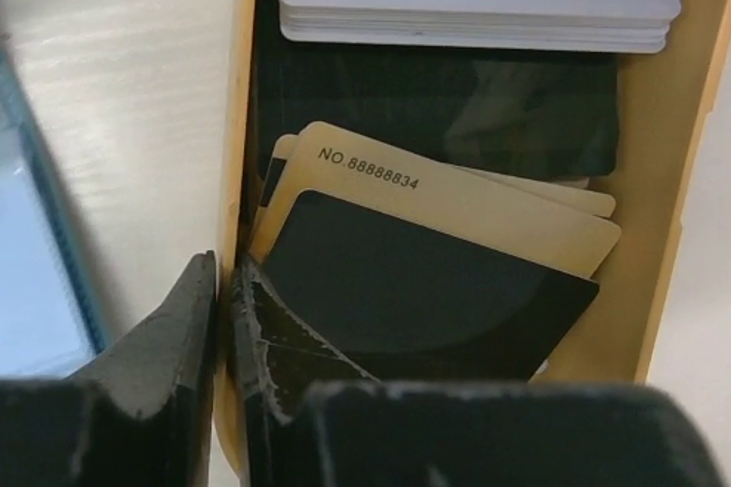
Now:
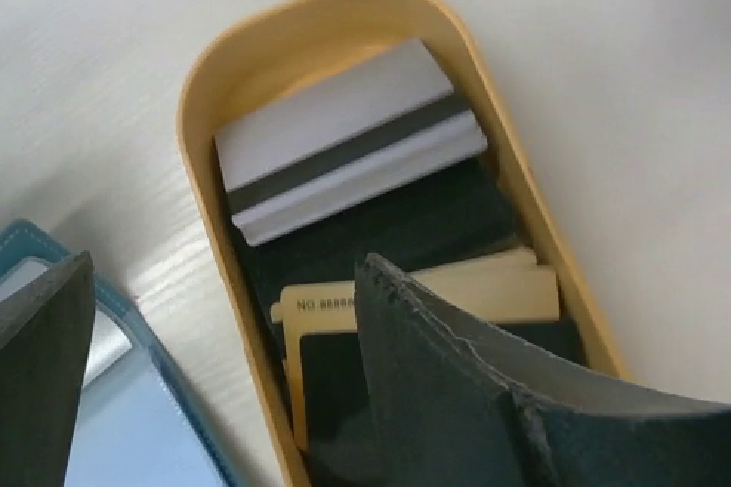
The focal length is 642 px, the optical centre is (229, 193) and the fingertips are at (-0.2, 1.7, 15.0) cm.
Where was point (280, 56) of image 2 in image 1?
out of view
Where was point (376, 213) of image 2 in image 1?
[465, 65]
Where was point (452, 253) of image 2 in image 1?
[528, 163]
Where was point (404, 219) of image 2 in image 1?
[494, 91]
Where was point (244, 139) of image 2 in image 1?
out of view
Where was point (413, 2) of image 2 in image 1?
out of view
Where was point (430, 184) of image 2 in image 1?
[550, 60]
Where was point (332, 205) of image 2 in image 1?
[426, 34]
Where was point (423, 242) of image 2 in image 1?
[503, 133]
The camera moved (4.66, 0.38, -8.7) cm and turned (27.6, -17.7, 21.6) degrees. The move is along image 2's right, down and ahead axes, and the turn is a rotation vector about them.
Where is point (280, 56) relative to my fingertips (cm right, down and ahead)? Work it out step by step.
Same point in image 1: out of view, so can't triangulate
Depth by eye ~ 24.4 cm
Right of the camera = (x - centre x) * depth / focal length = (280 - 229) * 24.4 / 642 = 1.9 cm
Down from the camera = (y - centre y) * depth / focal length = (56 - 193) * 24.4 / 642 = -5.2 cm
Offset = (right, down, depth) - fingertips = (1.9, -5.2, 24.4) - (-0.2, 1.7, 15.0) = (2.1, -6.9, 9.4) cm
Between the fingers? no
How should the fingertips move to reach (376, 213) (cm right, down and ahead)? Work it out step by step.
Same point in image 1: (465, 65)
Lens distortion: small
With the camera's turn undone = (465, 65) rotated by (-27.6, 17.7, -21.6) degrees = (704, 245)
Shift in x = 704 - 376 = 328 px
Pixels from centre = 704 - 229 = 475 px
Depth = (focal length * move right - pixels from centre * move ahead) / shift = (642 * 4.66 - 475 * (-8.7)) / 328 = (2991.72 - (-4132.5)) / 328 = 7124.22 / 328 = 21.7 cm
Right of the camera = (x - centre x) * depth / focal length = (376 - 229) * 21.7 / 642 = 5.0 cm
Down from the camera = (y - centre y) * depth / focal length = (213 - 193) * 21.7 / 642 = 0.7 cm
Offset = (right, down, depth) - fingertips = (5.0, 0.7, 21.7) - (-0.2, 1.7, 15.0) = (5.2, -1.0, 6.7) cm
Between the fingers? no
